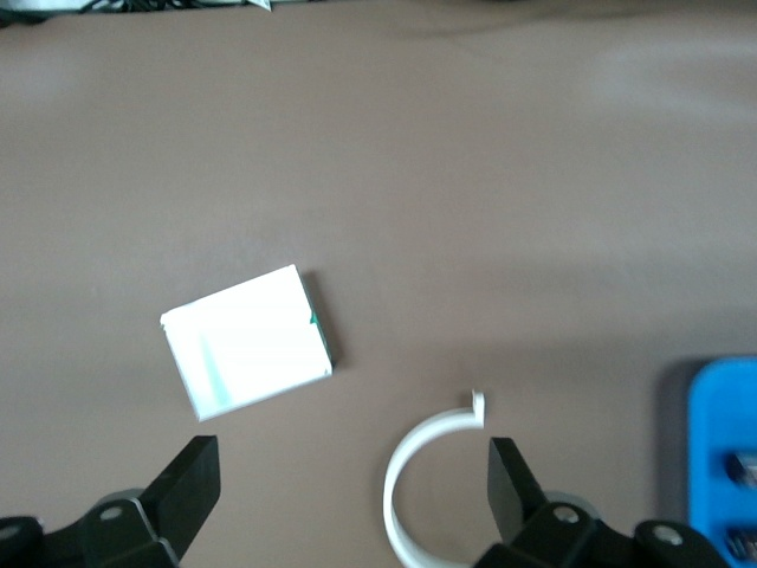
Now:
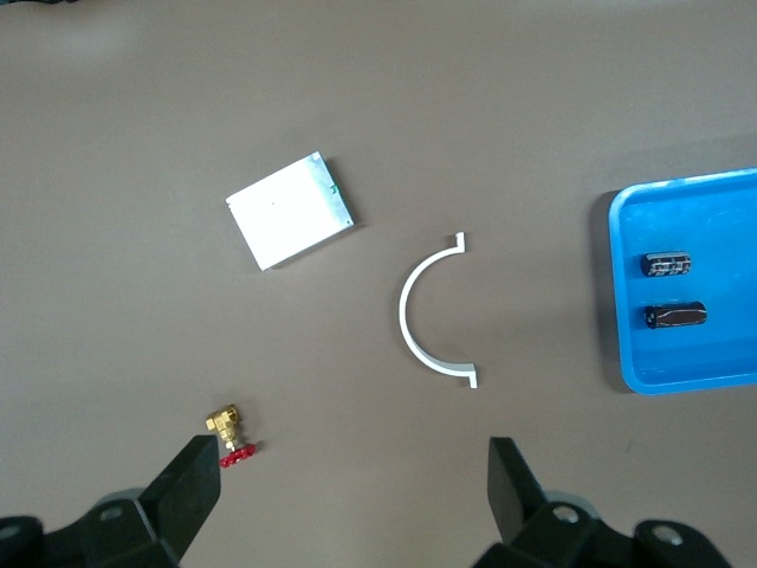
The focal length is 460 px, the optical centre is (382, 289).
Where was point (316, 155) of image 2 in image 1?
[291, 269]
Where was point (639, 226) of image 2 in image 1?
[730, 412]
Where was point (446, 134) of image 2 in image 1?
[473, 255]
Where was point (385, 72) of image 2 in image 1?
[398, 164]
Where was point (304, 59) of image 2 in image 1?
[292, 135]
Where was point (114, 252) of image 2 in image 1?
[9, 359]
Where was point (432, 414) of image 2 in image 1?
out of view
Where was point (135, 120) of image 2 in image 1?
[60, 189]
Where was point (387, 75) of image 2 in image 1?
[401, 167]
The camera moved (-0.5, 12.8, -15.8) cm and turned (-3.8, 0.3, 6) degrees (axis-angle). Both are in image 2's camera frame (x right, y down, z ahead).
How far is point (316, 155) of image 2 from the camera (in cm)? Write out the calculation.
Match in image 1: (291, 269)
Lens distortion: small
Corrected for the turn = (291, 269) rotated by (3.8, -0.3, -6) degrees = (285, 248)
Parallax in y = 248 - 155 = 93 px
Pixels from centre = 248 - 289 = -41 px
Depth = (focal length * move down - pixels from centre * move ahead) / parallax = (460 * 12.8 - (-41) * (-15.8)) / 93 = (5888 - 647.8) / 93 = 5240.2 / 93 = 56.3 cm
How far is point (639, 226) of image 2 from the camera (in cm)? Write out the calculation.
Match in image 1: (730, 412)
Lens distortion: small
Corrected for the turn = (730, 412) rotated by (3.8, -0.3, -6) degrees = (731, 343)
Parallax in y = 343 - 226 = 117 px
Pixels from centre = 343 - 289 = 54 px
Depth = (focal length * move down - pixels from centre * move ahead) / parallax = (460 * 12.8 - 54 * (-15.8)) / 117 = (5888 - (-853.2)) / 117 = 6741.2 / 117 = 57.6 cm
